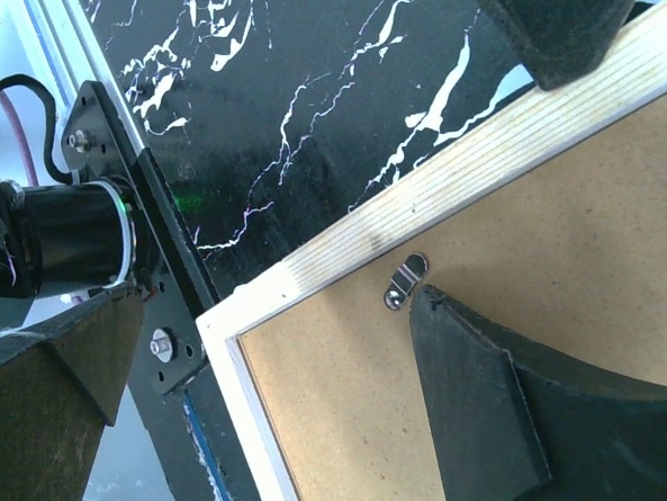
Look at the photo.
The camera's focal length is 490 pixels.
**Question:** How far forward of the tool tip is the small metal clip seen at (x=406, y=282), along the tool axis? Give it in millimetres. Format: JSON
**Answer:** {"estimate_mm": 6}

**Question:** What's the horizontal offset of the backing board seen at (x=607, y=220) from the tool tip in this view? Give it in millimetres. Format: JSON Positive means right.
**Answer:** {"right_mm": 82}

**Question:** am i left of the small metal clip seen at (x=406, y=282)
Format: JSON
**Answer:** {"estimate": true}

